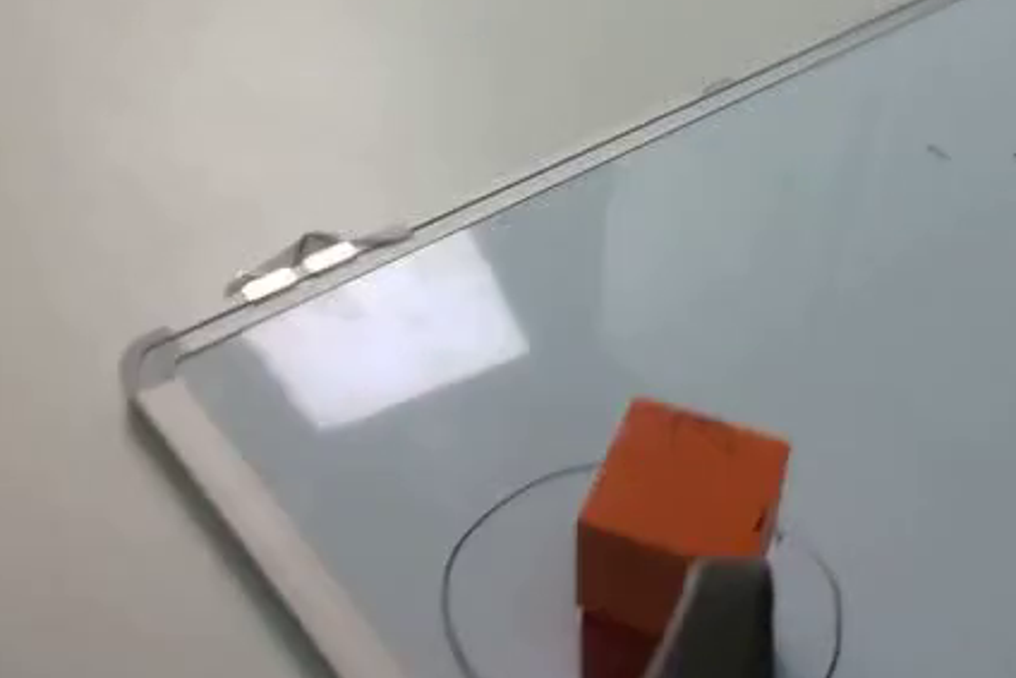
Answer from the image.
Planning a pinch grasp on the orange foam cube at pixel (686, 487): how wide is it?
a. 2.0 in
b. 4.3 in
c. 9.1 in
a. 2.0 in
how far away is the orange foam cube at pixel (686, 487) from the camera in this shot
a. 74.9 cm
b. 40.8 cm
b. 40.8 cm
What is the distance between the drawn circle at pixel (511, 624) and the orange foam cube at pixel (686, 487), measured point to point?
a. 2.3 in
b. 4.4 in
b. 4.4 in
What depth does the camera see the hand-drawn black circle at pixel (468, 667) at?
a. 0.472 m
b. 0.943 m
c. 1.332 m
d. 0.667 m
a. 0.472 m
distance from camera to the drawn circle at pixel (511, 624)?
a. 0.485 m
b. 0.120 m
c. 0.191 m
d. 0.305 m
a. 0.485 m
